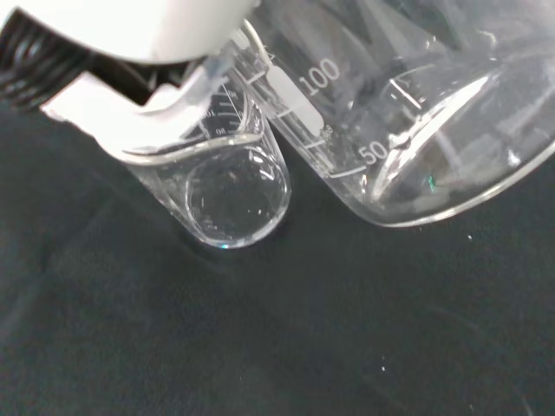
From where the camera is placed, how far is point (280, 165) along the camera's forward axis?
0.273 meters

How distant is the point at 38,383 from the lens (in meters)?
0.277

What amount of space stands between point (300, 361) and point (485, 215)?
11.7cm

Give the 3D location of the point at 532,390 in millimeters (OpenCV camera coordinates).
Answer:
(109, 78, 230)

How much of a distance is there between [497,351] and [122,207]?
21.4 centimetres

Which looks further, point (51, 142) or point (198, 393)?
point (51, 142)

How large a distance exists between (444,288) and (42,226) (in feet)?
0.759

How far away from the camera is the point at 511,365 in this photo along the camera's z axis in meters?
0.236

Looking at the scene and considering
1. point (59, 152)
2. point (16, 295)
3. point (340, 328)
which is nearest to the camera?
point (340, 328)

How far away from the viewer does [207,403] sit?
0.255 meters

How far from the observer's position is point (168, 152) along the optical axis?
20.9 cm

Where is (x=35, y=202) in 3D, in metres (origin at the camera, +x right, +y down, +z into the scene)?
(-0.150, -0.004, 0.328)

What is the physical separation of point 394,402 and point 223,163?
13.2 centimetres

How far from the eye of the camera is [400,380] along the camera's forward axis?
0.242m

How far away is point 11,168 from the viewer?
34.4 centimetres

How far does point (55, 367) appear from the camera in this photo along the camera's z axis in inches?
10.98

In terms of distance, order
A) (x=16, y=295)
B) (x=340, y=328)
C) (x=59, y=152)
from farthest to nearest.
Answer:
1. (x=59, y=152)
2. (x=16, y=295)
3. (x=340, y=328)

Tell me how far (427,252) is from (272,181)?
85 millimetres

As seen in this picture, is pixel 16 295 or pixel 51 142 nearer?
pixel 16 295

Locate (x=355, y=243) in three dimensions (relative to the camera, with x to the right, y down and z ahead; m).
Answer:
(0.039, 0.018, 0.274)

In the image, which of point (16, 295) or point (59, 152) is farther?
point (59, 152)

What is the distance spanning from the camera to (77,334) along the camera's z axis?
28.5cm

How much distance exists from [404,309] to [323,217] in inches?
2.52
